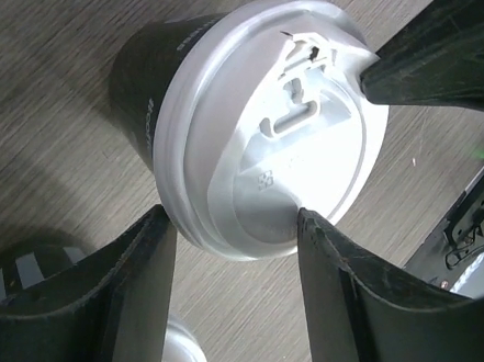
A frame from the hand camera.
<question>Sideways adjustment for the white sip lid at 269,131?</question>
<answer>1.1cm to the right</answer>
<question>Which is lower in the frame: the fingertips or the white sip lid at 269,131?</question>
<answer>the fingertips</answer>
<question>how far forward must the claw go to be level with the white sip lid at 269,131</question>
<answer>0.7cm</answer>
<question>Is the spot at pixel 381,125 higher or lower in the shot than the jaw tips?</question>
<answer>higher</answer>
